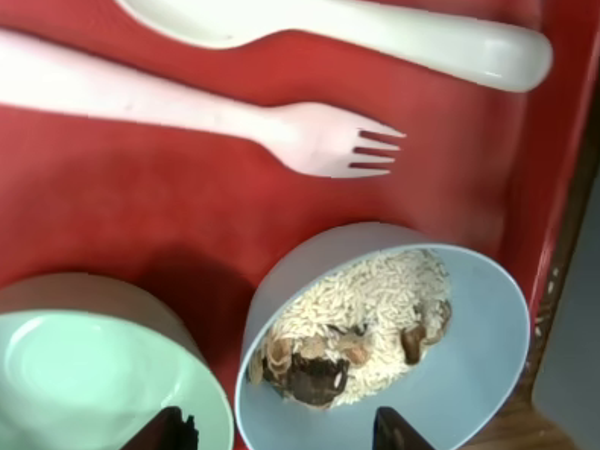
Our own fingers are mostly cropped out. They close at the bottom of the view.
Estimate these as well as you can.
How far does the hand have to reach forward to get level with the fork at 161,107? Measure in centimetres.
10.0cm.
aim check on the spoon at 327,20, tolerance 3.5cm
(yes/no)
No.
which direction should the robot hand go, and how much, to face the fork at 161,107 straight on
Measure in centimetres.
Left by 4.0cm, up by 4.5cm.
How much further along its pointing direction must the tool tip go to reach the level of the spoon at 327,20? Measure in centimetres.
10.6cm.
